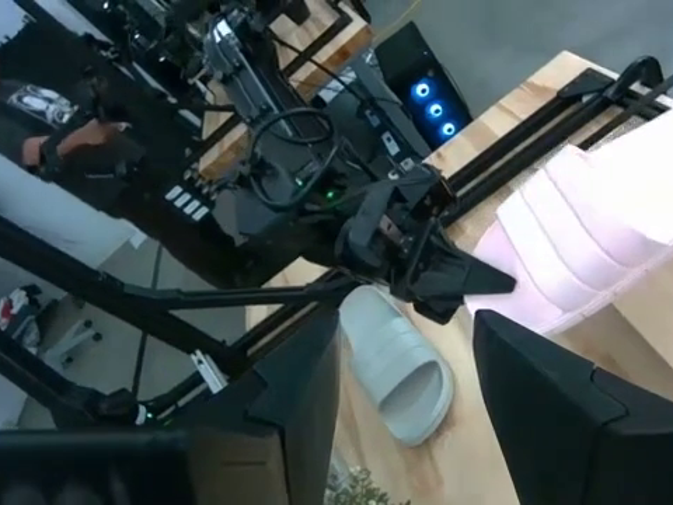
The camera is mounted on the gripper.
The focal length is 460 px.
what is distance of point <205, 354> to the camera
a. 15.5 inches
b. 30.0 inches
b
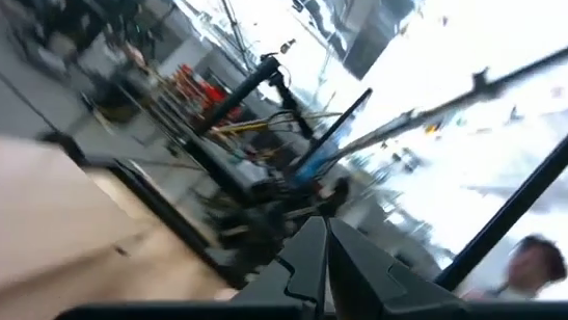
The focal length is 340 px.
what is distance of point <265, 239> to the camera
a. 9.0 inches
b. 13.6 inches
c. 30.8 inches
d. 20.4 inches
c
